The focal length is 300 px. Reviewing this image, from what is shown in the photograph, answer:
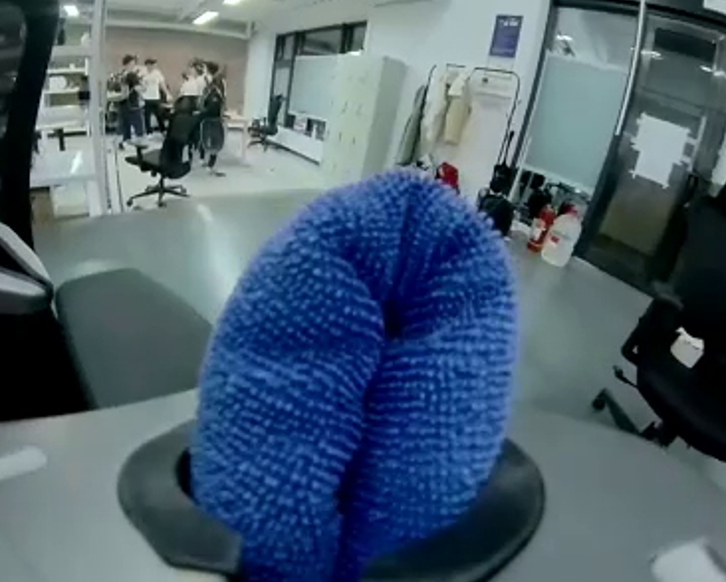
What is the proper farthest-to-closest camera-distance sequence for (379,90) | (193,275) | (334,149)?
(334,149) > (379,90) > (193,275)

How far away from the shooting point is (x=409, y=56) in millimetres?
2904

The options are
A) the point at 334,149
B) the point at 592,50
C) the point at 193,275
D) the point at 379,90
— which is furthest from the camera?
the point at 334,149

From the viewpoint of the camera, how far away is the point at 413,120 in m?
2.934

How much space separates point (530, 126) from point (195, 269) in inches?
129.01

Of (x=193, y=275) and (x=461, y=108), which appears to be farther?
(x=461, y=108)

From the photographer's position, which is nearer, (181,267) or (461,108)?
(181,267)

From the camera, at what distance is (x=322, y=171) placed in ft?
13.338

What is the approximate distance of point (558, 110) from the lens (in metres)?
2.321

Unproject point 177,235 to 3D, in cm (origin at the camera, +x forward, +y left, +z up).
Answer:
(179.7, 126.1, 33.6)

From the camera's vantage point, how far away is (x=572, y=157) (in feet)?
7.916

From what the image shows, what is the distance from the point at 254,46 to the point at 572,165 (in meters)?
6.212

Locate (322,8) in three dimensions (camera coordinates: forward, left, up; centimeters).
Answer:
(356.9, 61.1, 462.1)

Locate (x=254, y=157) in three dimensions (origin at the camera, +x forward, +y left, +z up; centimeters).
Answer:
(467.2, 190.0, 228.5)

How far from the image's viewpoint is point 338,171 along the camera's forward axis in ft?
12.564

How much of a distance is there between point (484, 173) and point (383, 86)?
1.554 metres

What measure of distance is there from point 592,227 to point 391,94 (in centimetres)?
263.0

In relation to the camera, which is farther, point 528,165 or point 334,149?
point 334,149

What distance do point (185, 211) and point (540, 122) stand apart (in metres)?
3.443

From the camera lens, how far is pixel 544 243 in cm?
247.3

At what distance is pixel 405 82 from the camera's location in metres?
3.067

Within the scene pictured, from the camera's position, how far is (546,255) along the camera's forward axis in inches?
97.01

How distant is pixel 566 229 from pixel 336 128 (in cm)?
300.4
